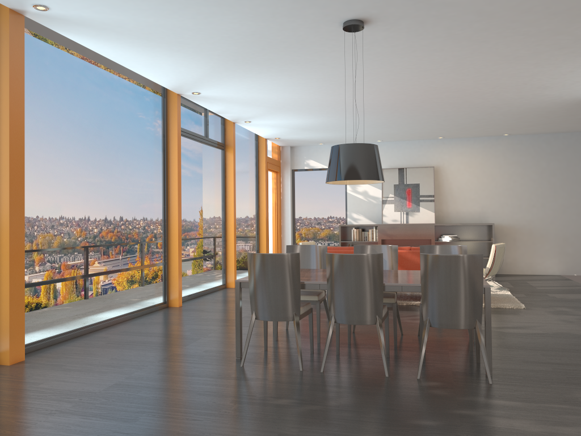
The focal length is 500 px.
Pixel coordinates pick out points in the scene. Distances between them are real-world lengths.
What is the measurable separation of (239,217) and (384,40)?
577 centimetres

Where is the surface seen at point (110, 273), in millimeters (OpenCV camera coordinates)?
(-2196, 735, 6132)

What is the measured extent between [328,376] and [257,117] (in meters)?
6.06

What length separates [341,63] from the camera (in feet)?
20.0

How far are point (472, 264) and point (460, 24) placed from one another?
99.1 inches

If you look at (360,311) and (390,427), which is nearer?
(390,427)

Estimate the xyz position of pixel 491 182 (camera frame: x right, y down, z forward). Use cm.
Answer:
(461, -71, 1153)

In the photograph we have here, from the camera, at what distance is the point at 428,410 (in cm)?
324

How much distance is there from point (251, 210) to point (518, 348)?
7.08 metres

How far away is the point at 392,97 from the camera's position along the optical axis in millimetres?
7834

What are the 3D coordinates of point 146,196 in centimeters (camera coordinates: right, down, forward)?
(-199, -24, 695)

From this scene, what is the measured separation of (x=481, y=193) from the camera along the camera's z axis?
1158 cm

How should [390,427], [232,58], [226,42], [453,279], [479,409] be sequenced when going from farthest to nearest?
[232,58]
[226,42]
[453,279]
[479,409]
[390,427]

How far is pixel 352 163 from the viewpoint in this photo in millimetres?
4606

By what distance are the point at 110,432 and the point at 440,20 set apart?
443cm

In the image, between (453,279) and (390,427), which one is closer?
(390,427)

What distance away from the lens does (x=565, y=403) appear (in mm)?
3338

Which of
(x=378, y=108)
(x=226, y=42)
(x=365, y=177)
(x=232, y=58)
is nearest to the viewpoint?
(x=365, y=177)

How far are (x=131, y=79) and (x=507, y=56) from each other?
4.70 metres

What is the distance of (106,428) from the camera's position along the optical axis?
3009 mm

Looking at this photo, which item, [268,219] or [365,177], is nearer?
[365,177]

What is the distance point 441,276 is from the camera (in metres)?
3.87

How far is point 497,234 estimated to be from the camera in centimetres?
1148
